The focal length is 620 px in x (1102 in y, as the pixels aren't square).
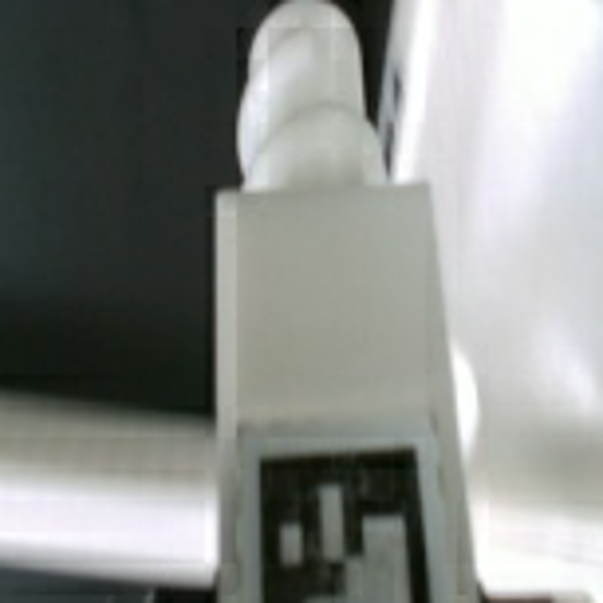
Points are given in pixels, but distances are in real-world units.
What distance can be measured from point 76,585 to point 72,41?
0.13 m

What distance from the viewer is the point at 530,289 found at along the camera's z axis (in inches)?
9.45

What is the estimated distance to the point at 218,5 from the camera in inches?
8.44

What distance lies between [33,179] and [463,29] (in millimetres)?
156

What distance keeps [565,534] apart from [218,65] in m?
0.16

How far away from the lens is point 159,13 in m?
0.21

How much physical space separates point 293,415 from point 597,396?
211mm

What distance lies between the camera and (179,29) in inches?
8.49

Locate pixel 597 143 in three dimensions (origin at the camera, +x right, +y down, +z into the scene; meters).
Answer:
(0.108, -0.032, 0.228)

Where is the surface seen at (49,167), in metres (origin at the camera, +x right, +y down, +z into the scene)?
(-0.091, -0.027, 0.225)

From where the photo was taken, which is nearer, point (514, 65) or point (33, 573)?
point (514, 65)

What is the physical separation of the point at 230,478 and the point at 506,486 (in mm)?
180

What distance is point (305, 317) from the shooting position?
3.23 inches

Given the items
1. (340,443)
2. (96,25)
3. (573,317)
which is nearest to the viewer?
(340,443)

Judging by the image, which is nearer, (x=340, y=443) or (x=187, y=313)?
(x=340, y=443)

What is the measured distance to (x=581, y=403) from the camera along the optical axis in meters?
0.25

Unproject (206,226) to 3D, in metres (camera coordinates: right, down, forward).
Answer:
(-0.035, -0.016, 0.232)

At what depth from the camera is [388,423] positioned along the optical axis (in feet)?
0.26

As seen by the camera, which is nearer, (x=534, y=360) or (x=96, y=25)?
(x=96, y=25)

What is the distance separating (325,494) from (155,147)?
0.540 feet

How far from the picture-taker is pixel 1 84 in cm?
21.8

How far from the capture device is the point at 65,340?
9.49 inches

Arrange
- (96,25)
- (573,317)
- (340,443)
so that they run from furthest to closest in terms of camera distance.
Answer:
(573,317) → (96,25) → (340,443)
